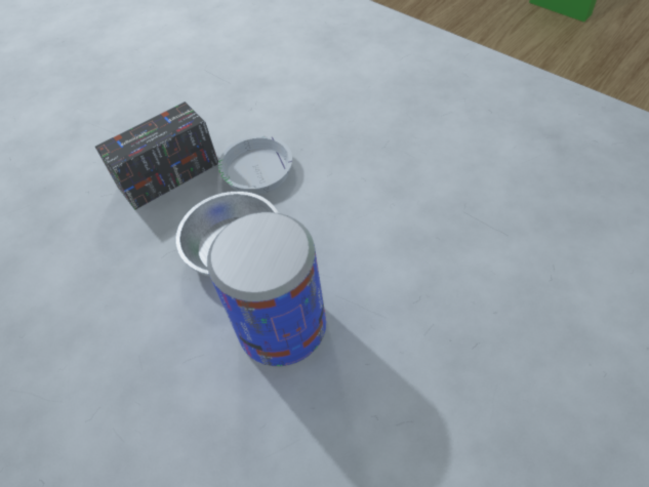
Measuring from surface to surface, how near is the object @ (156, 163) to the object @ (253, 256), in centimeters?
16.3
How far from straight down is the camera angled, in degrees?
37
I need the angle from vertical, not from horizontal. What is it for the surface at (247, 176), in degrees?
90
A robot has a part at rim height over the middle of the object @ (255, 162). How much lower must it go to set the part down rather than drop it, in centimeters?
1.1
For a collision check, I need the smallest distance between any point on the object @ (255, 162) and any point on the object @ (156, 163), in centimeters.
0.6
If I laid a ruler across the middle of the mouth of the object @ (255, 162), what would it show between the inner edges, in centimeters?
6.7
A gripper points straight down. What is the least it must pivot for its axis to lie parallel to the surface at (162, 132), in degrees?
90
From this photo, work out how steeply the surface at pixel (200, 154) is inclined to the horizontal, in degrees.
90
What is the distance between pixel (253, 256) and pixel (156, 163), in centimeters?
21.4
